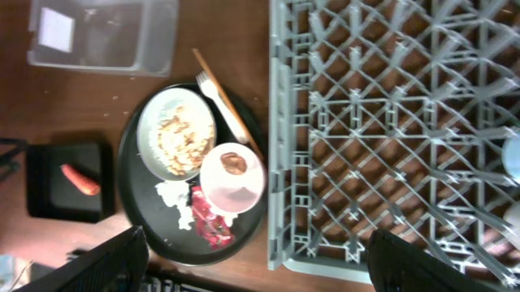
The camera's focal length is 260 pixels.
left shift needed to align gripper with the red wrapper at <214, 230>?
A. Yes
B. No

A.

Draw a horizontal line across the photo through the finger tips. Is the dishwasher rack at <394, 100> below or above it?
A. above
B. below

A.

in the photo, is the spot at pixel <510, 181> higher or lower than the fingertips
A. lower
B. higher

B.

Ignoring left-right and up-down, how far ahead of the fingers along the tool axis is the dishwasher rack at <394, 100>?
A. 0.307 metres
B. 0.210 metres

A.

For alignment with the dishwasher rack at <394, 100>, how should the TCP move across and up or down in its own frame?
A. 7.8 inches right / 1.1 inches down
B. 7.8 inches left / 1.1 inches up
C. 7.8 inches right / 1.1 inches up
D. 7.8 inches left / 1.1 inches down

A.

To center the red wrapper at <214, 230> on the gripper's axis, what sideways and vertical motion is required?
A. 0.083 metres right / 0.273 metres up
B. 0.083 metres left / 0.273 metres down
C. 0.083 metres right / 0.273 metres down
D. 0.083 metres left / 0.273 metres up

B.

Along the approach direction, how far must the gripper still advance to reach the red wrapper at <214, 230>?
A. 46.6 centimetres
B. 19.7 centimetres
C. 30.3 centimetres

C.

